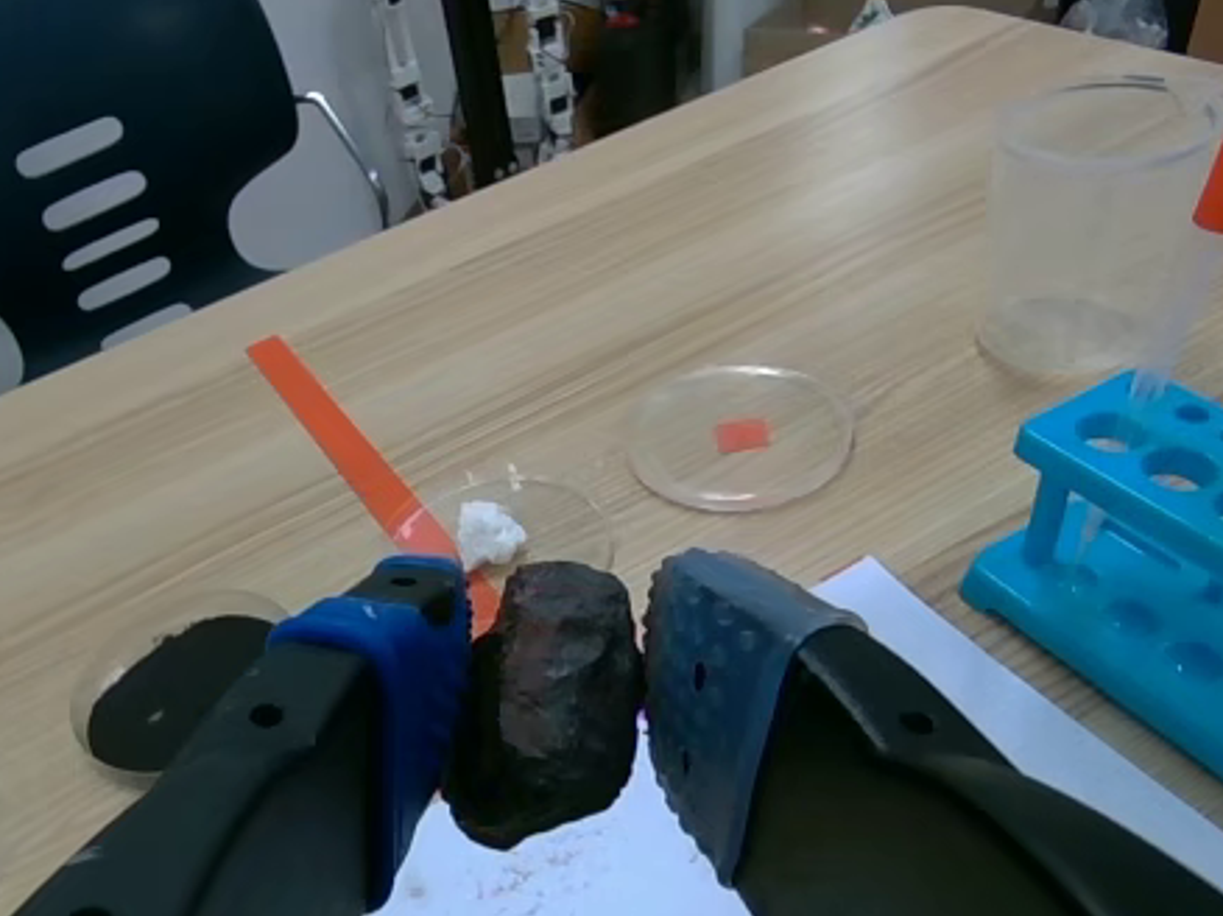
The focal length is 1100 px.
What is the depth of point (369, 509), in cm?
46.6
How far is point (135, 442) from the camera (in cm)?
53.8
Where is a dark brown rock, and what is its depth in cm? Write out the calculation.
Location: (534, 735)
Edges: (468, 691), (635, 727)
Apparent size = √((635 - 468)² + (727 - 691)²) = 171 px
Real size ≈ 2.2 cm
Distance = focal length · real size / apparent size = 1100 · 2.2 / 171 = 14.2 cm
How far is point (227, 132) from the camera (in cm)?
111.4
